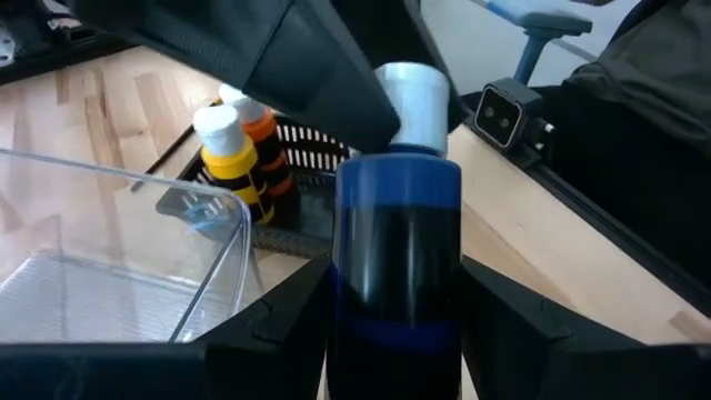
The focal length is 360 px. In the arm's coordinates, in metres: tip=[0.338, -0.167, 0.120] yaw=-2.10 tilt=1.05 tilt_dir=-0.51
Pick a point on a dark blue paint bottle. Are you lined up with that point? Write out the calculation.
Dark blue paint bottle: pixel (396, 256)
Spot straight below the gripper: (392, 266)
Offset right in the image: about 0.000 m
Offset up in the image: about -0.013 m, ignoring height (the point only appears above the landing spot because of the viewpoint)
Image right, in the arm's axes = (cos(yaw), sin(yaw)) = (cos(-2.10), sin(-2.10)) = (-0.505, -0.863)
Image up, in the arm's axes = (-sin(yaw), cos(yaw)) = (0.863, -0.505)
Move = offset right * image right + offset up * image up = 0.000 * (-0.505, -0.863) + (-0.013) * (0.863, -0.505) = (-0.011, 0.007) m
New position = tip + move = (0.338, -0.167) + (-0.011, 0.007) = (0.327, -0.160) m
Distance to move = sqrt((-0.011)^2 + 0.007^2) = 0.013 m
Lined up (within 0.02 m)? 0.013 < 0.02, so yes
